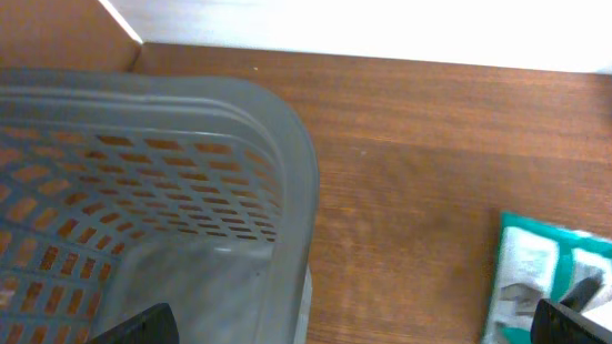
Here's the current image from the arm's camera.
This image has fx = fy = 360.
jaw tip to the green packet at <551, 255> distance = 39.3 centimetres
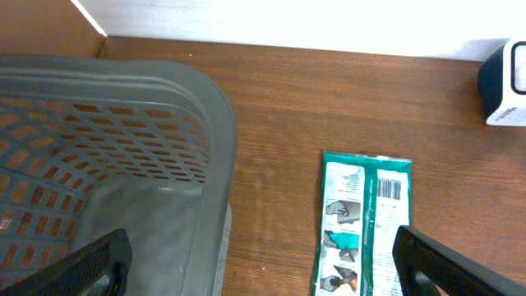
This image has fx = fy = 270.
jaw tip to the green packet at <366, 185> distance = 36.5 centimetres
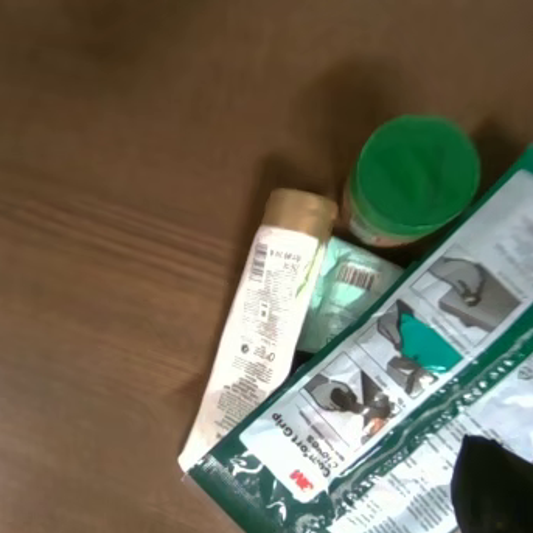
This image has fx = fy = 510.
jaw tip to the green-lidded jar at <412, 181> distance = 24.2 centimetres
